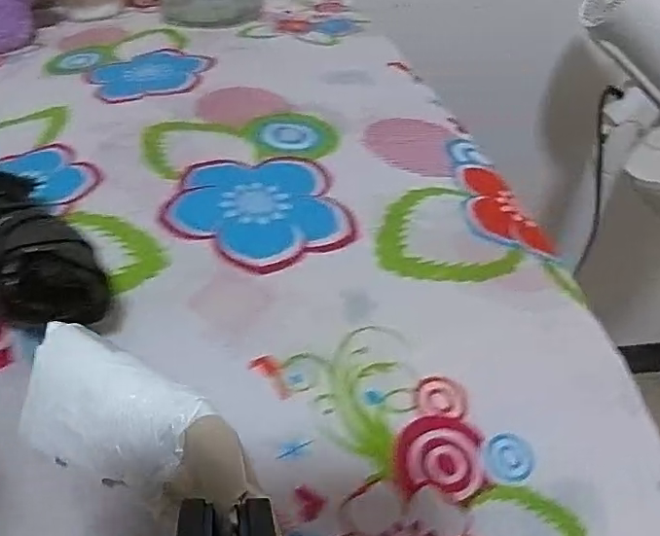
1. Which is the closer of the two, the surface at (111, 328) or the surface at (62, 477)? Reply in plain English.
The surface at (62, 477), it seems.
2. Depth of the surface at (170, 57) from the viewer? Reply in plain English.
39.2 centimetres, roughly.
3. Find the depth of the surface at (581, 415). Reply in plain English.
Around 18.2 centimetres.
